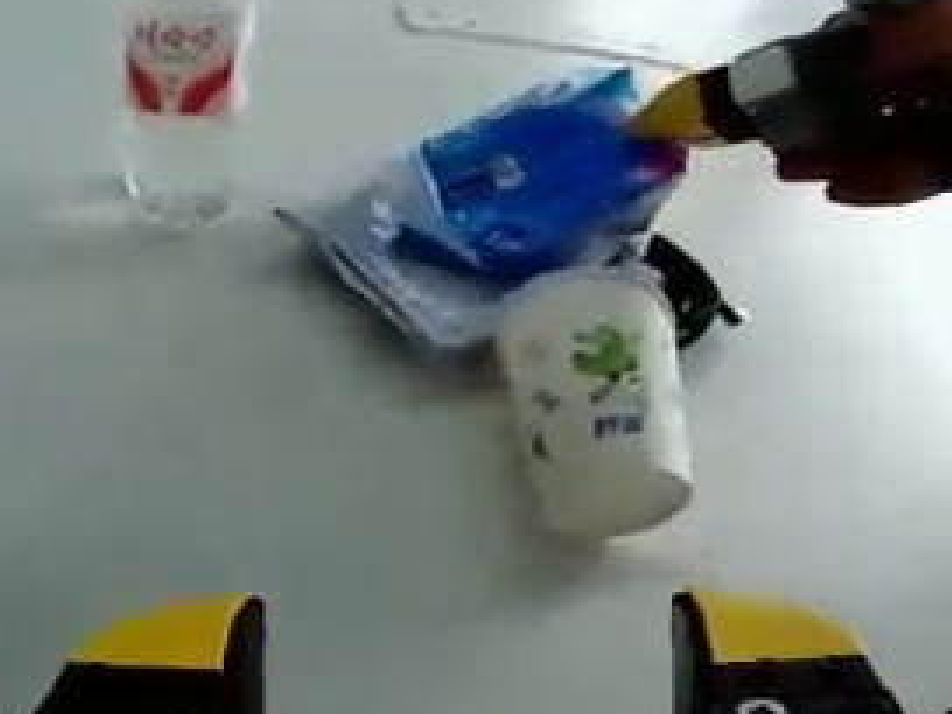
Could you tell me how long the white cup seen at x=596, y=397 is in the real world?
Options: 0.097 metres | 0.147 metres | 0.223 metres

0.097 metres

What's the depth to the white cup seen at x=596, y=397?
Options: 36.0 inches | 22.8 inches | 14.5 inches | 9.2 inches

9.2 inches

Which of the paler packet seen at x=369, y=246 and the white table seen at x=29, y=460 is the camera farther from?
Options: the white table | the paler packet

the paler packet

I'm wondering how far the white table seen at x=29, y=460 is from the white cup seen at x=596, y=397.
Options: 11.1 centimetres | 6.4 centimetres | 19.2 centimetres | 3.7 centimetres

19.2 centimetres

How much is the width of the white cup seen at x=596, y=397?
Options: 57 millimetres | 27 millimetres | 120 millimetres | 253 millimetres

57 millimetres

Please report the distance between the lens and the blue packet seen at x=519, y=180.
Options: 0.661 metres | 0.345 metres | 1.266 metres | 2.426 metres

0.345 metres

